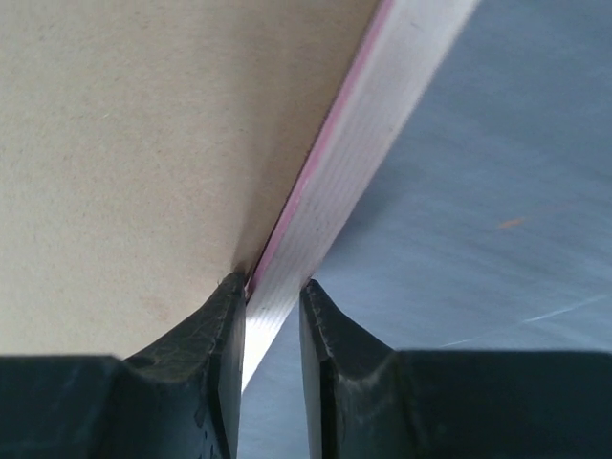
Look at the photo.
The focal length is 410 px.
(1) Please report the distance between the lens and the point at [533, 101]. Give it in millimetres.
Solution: around 115 mm
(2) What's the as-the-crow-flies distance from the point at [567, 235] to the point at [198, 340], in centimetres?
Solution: around 12.7 cm
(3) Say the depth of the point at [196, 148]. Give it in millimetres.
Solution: around 118 mm
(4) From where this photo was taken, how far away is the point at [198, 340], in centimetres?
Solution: around 8.5 cm
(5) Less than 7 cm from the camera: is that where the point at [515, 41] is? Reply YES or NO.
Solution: NO
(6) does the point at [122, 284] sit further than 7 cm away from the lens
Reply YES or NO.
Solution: YES
